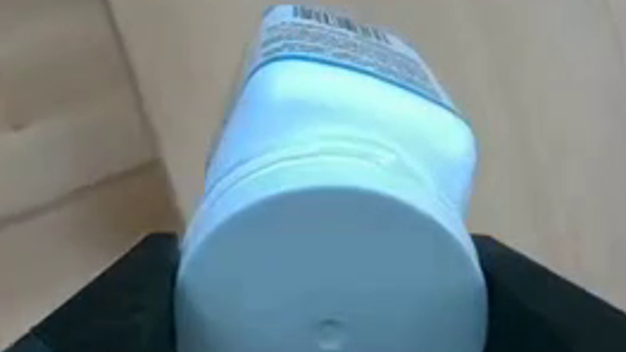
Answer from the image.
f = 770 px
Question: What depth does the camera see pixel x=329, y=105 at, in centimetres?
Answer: Measured from the camera, pixel x=329, y=105 is 10.7 cm away.

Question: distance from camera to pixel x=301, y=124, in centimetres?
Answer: Looking through the camera, pixel x=301, y=124 is about 10.5 cm away.

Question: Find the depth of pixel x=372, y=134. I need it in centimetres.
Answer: From the lens, pixel x=372, y=134 is about 10.5 cm away.

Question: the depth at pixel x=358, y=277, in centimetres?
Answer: Pixel x=358, y=277 has a depth from the camera of 8.9 cm.

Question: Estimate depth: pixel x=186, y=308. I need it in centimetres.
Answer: From where the picture was taken, pixel x=186, y=308 is about 9.0 cm away.

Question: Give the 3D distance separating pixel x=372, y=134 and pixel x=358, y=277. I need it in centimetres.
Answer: Measured in 3D, the distance from pixel x=372, y=134 to pixel x=358, y=277 is 2.3 cm.

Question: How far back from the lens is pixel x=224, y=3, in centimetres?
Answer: In this image, the depth of pixel x=224, y=3 is roughly 25.3 cm.

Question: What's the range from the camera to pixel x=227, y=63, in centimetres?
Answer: Seen from the camera, pixel x=227, y=63 lies at a depth of 25.4 cm.

